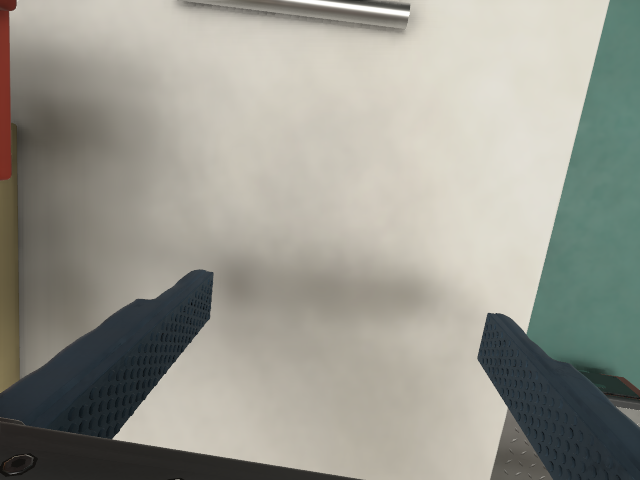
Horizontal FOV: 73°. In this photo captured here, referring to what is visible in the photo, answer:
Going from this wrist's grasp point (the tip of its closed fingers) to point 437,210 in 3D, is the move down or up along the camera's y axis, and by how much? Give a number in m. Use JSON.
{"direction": "up", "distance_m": 0.052}

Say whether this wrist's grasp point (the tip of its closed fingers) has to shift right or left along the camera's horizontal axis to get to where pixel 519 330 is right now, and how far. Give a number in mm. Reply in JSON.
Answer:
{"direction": "right", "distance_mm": 71}

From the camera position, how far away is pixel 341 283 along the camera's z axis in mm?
256

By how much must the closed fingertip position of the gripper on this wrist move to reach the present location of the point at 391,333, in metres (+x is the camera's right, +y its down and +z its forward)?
(0.031, 0.021, 0.055)

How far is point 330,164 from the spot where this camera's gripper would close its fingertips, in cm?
8.7

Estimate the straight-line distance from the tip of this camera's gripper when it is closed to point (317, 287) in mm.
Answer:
54

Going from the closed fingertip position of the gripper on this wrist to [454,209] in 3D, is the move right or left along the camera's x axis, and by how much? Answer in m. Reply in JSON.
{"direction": "right", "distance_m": 0.063}

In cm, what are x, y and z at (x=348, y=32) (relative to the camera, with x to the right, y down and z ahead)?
(1.5, -10.9, 22.8)

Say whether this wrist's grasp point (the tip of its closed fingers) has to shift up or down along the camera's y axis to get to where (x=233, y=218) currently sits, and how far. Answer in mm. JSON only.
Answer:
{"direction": "up", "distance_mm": 48}

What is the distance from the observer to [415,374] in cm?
26.4

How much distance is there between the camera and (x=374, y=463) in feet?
0.913

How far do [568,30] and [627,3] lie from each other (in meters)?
1.026

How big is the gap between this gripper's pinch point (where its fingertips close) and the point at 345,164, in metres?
0.086

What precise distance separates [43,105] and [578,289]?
1.203 metres

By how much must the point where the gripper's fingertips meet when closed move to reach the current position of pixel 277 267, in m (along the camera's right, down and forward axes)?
(-0.037, -0.019, 0.051)

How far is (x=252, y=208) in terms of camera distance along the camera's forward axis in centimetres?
25.0

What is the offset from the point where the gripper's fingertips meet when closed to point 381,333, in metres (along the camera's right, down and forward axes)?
(0.025, 0.021, 0.055)

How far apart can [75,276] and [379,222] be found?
18.8 cm

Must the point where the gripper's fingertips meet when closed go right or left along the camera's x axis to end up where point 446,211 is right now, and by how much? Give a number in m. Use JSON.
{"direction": "right", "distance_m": 0.059}

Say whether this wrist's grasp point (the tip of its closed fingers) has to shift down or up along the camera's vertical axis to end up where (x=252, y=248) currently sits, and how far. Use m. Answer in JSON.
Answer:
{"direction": "up", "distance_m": 0.031}
